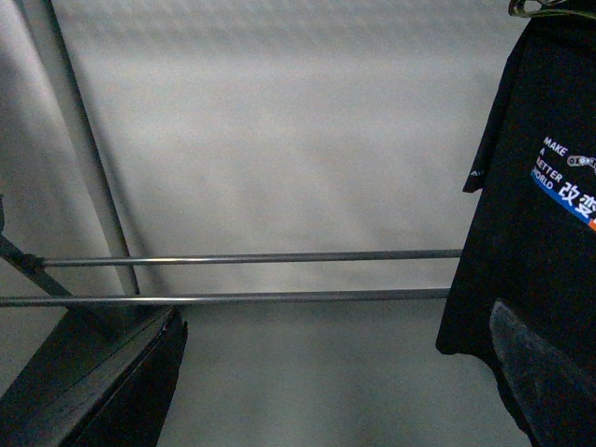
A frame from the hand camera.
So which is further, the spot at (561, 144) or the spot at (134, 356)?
the spot at (561, 144)

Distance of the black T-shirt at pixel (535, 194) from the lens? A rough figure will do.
638mm.

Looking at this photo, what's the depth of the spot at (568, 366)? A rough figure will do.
About 73mm from the camera.

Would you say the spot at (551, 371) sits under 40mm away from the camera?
nope

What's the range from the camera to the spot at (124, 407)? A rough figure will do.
About 72mm from the camera.

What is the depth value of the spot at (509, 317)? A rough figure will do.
About 90mm.

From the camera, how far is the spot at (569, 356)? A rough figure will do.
About 74mm from the camera.

